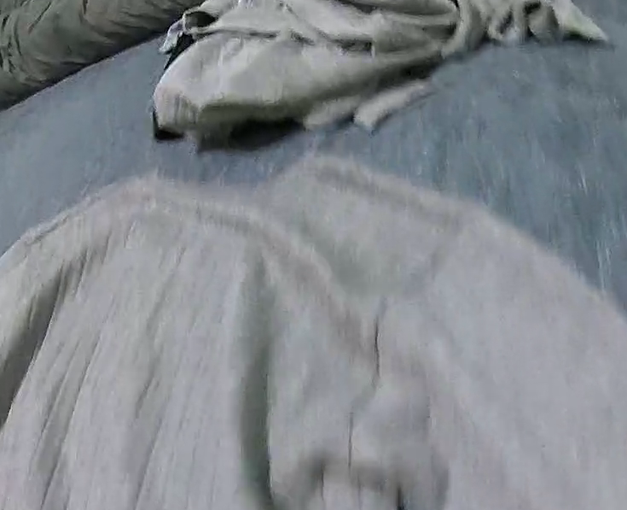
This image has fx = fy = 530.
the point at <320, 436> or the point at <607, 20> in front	The point at <320, 436>
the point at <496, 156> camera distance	39.3 cm
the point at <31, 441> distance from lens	37.2 cm
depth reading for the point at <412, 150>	42.6 cm
